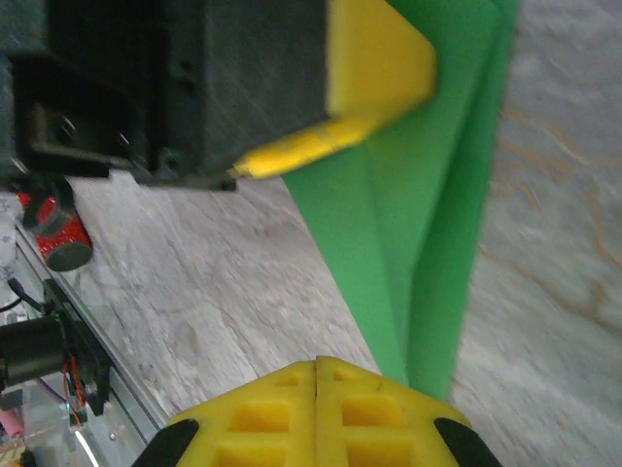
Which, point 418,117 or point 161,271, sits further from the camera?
point 161,271

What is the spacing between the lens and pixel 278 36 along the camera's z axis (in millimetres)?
90

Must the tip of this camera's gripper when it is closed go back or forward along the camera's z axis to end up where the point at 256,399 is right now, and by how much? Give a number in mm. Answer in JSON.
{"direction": "back", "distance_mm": 22}

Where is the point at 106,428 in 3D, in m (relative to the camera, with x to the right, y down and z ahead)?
(-0.211, 0.199, 0.385)

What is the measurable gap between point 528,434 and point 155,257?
240 millimetres

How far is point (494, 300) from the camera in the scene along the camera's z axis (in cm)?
11.3

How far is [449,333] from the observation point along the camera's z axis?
0.404 ft

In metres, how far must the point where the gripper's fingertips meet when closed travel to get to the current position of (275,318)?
0.092

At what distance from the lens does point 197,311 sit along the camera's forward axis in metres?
0.234

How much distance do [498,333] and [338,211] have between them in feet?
0.231

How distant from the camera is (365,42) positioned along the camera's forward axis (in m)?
0.091

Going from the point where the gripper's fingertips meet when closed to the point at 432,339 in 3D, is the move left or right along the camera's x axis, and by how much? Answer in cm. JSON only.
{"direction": "right", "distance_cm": 3.9}

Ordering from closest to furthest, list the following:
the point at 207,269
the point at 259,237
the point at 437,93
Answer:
1. the point at 437,93
2. the point at 259,237
3. the point at 207,269

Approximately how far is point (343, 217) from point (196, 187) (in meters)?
0.059

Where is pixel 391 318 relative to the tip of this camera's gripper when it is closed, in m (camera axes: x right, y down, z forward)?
(0.028, -0.005, 0.044)

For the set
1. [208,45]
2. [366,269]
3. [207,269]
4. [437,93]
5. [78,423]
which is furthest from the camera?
[78,423]

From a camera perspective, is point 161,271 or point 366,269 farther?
point 161,271

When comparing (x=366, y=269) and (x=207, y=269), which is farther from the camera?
(x=207, y=269)

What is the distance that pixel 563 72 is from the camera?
3.77 inches

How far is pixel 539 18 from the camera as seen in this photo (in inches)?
3.86

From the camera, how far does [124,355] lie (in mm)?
329

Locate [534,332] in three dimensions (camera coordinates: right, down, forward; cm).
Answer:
(6.2, 2.8, 10.6)

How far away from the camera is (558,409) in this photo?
104 mm

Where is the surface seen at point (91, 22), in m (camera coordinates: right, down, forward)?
(-0.049, -0.047, 0.084)

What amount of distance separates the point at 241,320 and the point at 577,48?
0.580 feet

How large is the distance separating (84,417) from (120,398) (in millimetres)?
86

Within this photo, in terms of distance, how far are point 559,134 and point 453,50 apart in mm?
39
